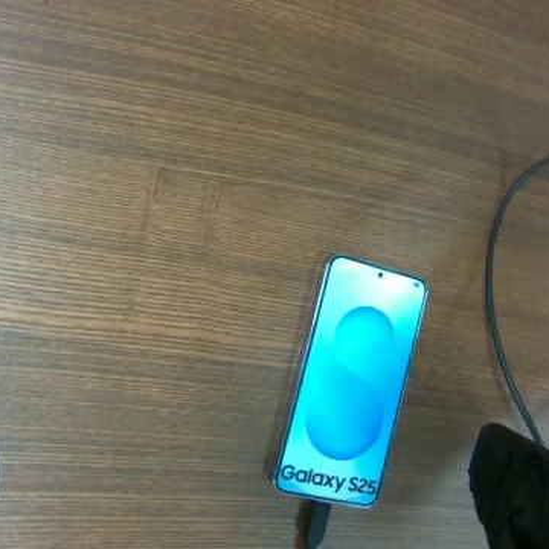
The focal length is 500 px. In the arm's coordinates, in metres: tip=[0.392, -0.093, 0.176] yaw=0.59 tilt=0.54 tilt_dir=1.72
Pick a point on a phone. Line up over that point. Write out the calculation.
Phone: pixel (371, 302)
Spot straight below the gripper: (152, 344)
Gap right in the image: about 0.132 m
Gap up in the image: about 0.024 m
Image right, in the arm's axes = (cos(yaw), sin(yaw)) = (cos(0.59), sin(0.59)) = (0.831, 0.556)
Image up, in the arm's axes = (-sin(yaw), cos(yaw)) = (-0.556, 0.831)
Move = gap right * image right + gap up * image up = 0.132 * (0.831, 0.556) + 0.024 * (-0.556, 0.831) = (0.096, 0.093) m
Goal = tip + move = (0.392, -0.093) + (0.096, 0.093) = (0.488, 0.000) m
Distance to move = sqrt(0.096^2 + 0.093^2) = 0.134 m
Lined up already (within 0.02 m)? 0.134 >= 0.02, so no
